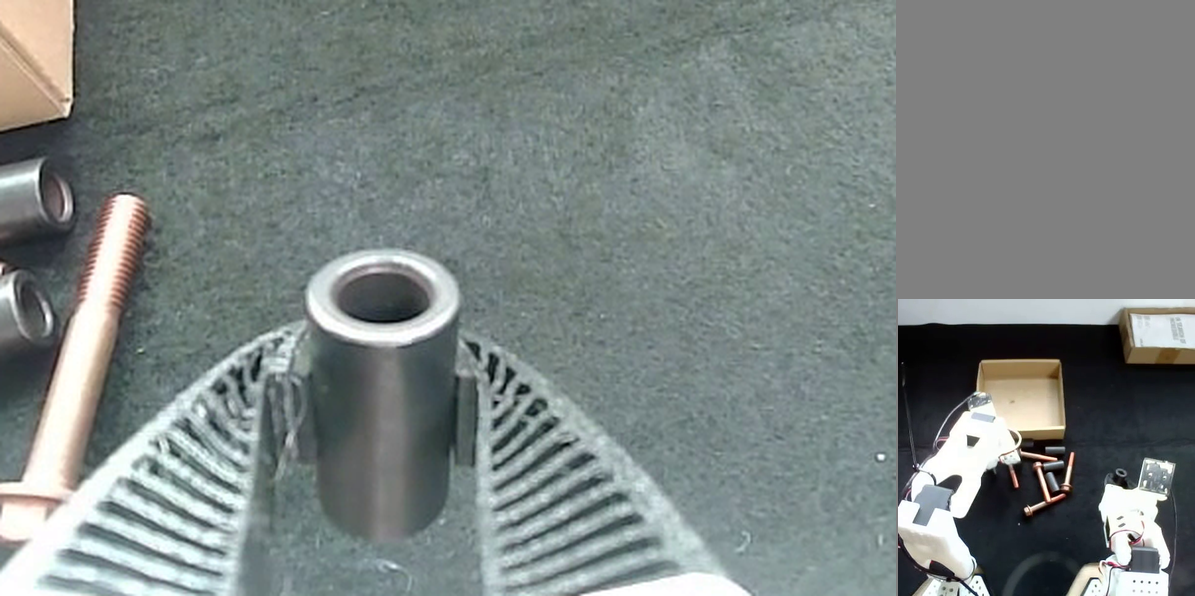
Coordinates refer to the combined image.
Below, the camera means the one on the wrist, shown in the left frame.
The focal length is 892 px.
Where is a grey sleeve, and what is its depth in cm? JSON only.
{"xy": [383, 392], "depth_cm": 11.0}
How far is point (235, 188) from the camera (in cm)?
21.3
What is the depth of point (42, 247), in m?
0.212
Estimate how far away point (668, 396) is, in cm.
17.7
